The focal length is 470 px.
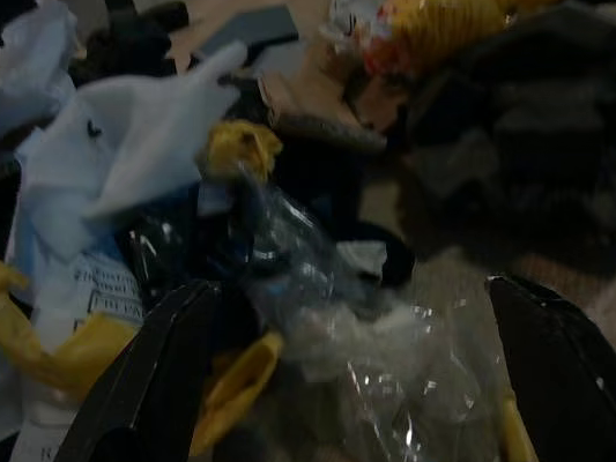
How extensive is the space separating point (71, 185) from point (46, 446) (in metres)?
0.081

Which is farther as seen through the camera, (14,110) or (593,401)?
(14,110)

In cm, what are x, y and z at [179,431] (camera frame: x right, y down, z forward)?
(-2.2, 3.4, 8.0)

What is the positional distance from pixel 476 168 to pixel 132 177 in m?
0.133

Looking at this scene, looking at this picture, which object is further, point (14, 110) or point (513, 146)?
point (14, 110)

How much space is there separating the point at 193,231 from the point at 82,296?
0.039 m

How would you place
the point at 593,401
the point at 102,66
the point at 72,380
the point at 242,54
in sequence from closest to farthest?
the point at 593,401, the point at 72,380, the point at 242,54, the point at 102,66

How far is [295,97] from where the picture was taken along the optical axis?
19.1cm

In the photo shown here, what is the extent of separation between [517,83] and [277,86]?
100mm

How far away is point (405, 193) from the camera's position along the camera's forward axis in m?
0.240

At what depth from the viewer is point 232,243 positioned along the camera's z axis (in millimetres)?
159

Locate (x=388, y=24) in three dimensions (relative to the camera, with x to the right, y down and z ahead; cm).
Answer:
(3.8, -9.7, 21.9)

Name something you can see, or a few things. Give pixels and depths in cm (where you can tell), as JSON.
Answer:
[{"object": "yellow scraps", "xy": [234, 384], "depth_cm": 13.8}, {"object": "crumpled clear plastic wrap", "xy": [387, 373]}]

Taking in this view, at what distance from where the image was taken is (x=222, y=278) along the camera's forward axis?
15.5 centimetres

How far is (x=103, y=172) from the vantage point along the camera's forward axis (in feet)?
0.537

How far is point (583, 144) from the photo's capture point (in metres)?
0.162

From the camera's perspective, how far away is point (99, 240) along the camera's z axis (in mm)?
157

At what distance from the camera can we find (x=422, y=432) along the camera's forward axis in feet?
0.456
